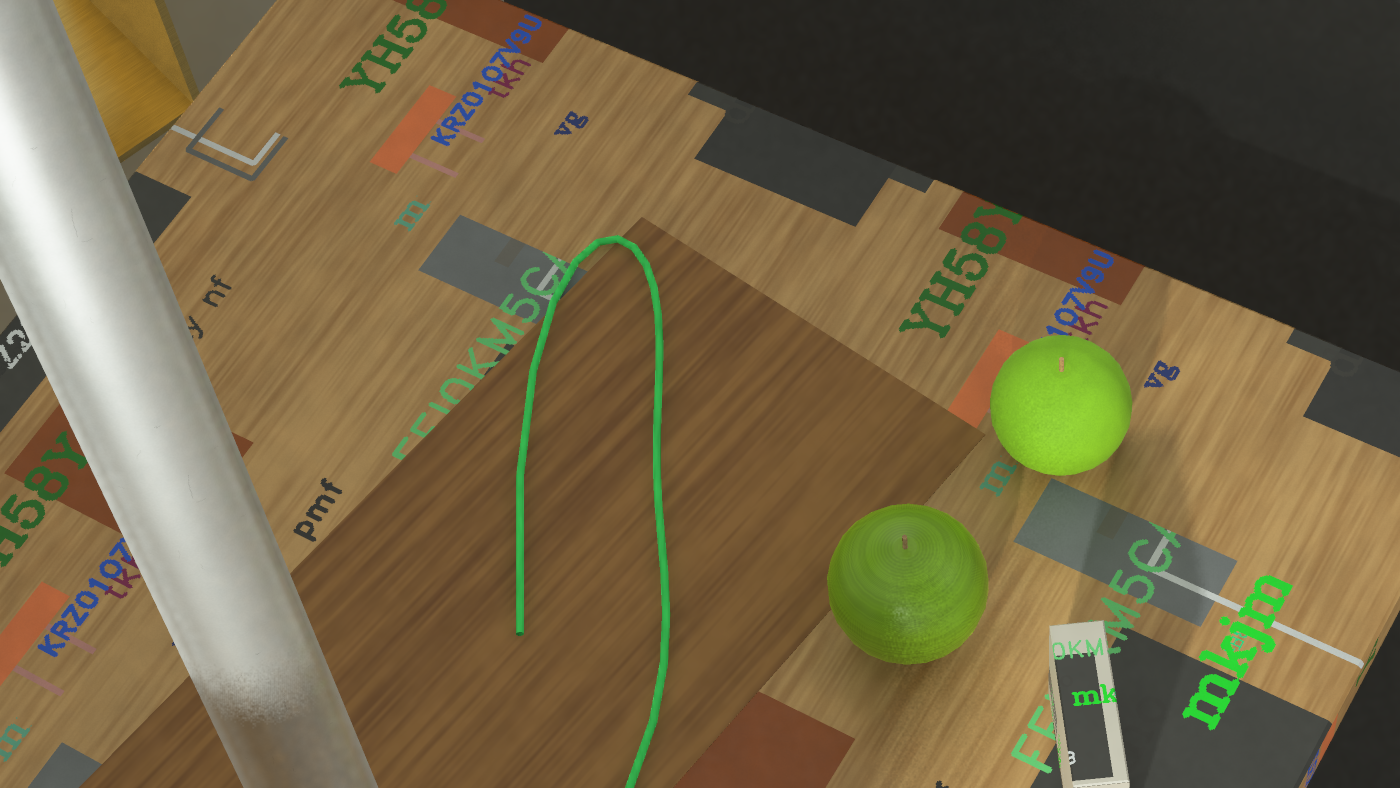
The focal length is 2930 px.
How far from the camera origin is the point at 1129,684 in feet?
4.782

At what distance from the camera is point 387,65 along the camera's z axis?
1717 millimetres

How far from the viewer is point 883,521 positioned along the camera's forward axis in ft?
4.726

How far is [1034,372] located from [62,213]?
65.0cm

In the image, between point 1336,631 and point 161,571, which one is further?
point 1336,631

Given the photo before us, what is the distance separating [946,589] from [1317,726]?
196 millimetres

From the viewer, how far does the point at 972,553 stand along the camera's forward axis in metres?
1.438

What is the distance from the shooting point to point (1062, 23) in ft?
5.620

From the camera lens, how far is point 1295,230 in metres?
1.750

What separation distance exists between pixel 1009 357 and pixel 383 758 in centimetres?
37.9

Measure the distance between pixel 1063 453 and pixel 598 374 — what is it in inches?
10.37

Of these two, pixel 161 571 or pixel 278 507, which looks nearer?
pixel 161 571

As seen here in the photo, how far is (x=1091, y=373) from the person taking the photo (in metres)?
1.481

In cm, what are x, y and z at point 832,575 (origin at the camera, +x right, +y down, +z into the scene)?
(6.5, 9.0, 144.7)

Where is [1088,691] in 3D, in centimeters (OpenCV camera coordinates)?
(18.3, 14.0, 137.8)

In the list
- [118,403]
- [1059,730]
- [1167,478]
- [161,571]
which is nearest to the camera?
[118,403]

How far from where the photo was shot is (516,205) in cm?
165.3

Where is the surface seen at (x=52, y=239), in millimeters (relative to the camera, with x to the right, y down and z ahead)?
(-213, -51, 964)

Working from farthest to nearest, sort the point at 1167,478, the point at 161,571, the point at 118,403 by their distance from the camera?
the point at 1167,478
the point at 161,571
the point at 118,403

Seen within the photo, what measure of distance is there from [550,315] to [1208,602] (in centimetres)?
39.1

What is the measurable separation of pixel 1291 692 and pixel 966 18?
50.4 centimetres

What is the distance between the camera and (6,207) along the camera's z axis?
3.121 feet
